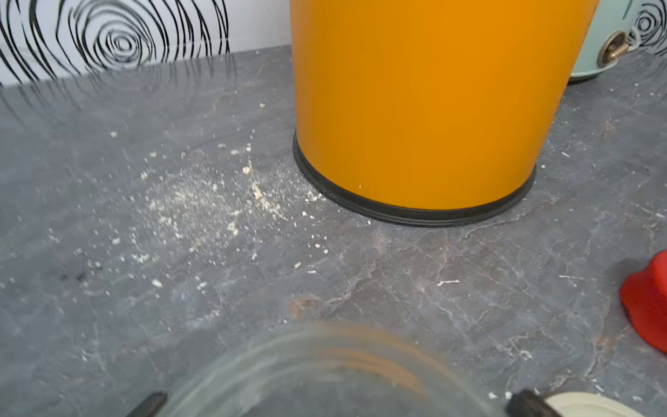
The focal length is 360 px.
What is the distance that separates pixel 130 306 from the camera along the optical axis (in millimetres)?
230

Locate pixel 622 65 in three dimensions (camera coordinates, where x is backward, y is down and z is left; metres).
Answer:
(-0.505, -0.191, -0.413)

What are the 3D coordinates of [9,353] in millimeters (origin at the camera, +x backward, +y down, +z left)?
(-209, 76, 183)

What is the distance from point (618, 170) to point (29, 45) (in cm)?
69.9

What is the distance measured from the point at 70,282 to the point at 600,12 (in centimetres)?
55.1

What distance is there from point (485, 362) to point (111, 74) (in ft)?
1.745

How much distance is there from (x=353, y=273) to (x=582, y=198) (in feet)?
0.692

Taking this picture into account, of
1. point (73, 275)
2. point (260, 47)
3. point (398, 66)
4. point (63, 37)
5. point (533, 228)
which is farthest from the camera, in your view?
point (260, 47)

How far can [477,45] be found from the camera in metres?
0.199

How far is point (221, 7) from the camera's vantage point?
0.541m

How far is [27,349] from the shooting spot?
21.1 centimetres

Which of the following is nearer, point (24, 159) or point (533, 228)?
point (533, 228)

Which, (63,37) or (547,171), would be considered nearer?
(547,171)

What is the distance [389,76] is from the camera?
0.220m

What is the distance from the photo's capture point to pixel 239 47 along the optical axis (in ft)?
1.900

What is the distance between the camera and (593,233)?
0.896 feet

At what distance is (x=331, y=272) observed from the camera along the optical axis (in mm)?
249

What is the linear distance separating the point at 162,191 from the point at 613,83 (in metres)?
0.551

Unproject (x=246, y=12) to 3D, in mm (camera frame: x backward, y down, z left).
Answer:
(-556, -284, 134)

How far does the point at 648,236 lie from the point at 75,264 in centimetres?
41.9

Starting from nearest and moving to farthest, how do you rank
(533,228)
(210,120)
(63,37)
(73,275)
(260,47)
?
(73,275) < (533,228) < (210,120) < (63,37) < (260,47)

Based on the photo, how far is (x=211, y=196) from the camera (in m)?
0.305

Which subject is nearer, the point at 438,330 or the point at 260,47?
the point at 438,330
